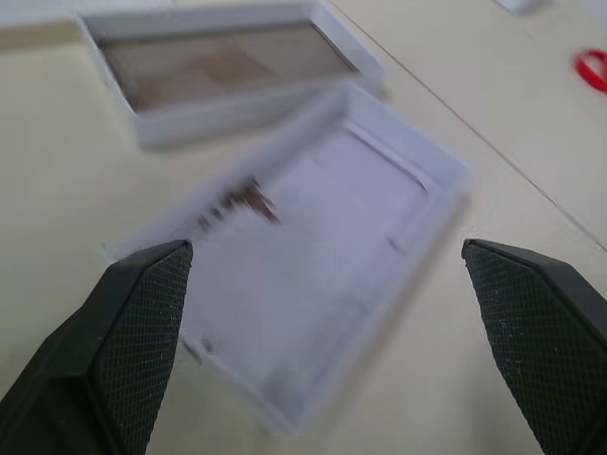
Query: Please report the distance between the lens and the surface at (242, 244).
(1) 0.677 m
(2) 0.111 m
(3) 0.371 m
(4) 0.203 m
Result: (4)
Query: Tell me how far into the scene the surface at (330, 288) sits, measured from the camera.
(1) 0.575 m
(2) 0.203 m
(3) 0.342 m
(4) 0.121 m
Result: (2)
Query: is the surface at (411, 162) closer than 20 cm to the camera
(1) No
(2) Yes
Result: (1)
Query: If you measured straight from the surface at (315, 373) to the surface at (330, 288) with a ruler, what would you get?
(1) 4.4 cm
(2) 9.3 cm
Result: (1)
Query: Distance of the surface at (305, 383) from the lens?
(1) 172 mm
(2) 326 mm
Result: (1)
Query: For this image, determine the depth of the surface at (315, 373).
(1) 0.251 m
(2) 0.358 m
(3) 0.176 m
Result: (3)
